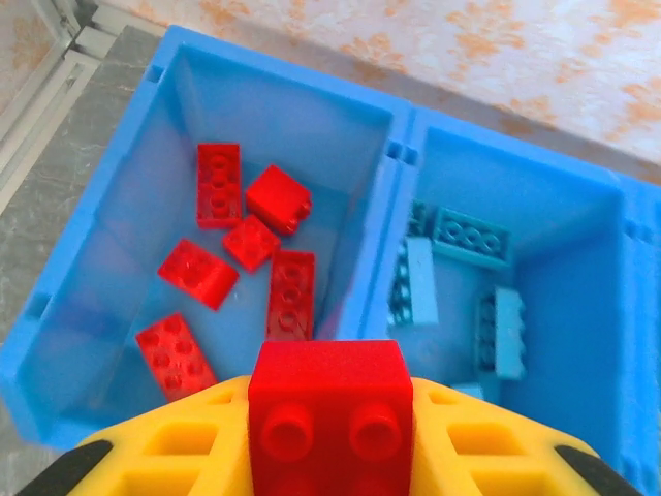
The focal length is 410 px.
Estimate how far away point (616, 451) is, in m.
0.204
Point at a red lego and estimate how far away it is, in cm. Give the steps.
Location: (332, 410)
Edges: (249, 418), (412, 418)
Apparent span = 412 - 249 = 163 px
Real span ≈ 3.0 cm
Distance from the camera = focal length × real span / apparent span = 410 × 3.0 / 163 = 7.5 cm
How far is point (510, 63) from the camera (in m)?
0.312
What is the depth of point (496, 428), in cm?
7.0
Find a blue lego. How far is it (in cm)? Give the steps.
Location: (465, 238)
Edges: (466, 262), (479, 220)
Apparent span = √((479 - 466)² + (262 - 220)²) = 44 px
Real span ≈ 3.5 cm
Distance from the camera = focal length × real span / apparent span = 410 × 3.5 / 44 = 32.6 cm
